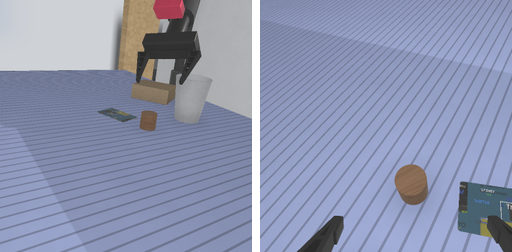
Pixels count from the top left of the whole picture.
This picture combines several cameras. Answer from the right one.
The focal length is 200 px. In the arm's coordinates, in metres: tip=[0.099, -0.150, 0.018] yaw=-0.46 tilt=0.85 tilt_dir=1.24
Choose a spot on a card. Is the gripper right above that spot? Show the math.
Card: pixel (505, 206)
Spot straight below the gripper: (423, 240)
Error right in the image ≈ 0.090 m
Error up in the image ≈ 0.029 m
Image right, in the arm's axes = (cos(yaw), sin(yaw)) = (cos(-0.46), sin(-0.46)) = (0.896, -0.444)
Image up, in the arm's axes = (-sin(yaw), cos(yaw)) = (0.444, 0.896)
Move = error right * image right + error up * image up = 0.090 * (0.896, -0.444) + 0.029 * (0.444, 0.896) = (0.094, -0.014) m
New position = tip + move = (0.099, -0.150) + (0.094, -0.014) = (0.193, -0.164) m
Length of the move = sqrt(0.094^2 + (-0.014)^2) = 0.095 m
Lined up (within 0.02 m)? 0.095 >= 0.02, so no
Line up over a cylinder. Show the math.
Cylinder: pixel (411, 184)
Spot straight below the gripper: (423, 240)
Error right in the image ≈ -0.008 m
Error up in the image ≈ 0.047 m
Image right, in the arm's axes = (cos(yaw), sin(yaw)) = (cos(-0.46), sin(-0.46)) = (0.896, -0.444)
Image up, in the arm's axes = (-sin(yaw), cos(yaw)) = (0.444, 0.896)
Move = error right * image right + error up * image up = -0.008 * (0.896, -0.444) + 0.047 * (0.444, 0.896) = (0.014, 0.046) m
New position = tip + move = (0.099, -0.150) + (0.014, 0.046) = (0.113, -0.104) m
Length of the move = sqrt(0.014^2 + 0.046^2) = 0.048 m
Lined up already (within 0.02 m)? 0.048 >= 0.02, so no
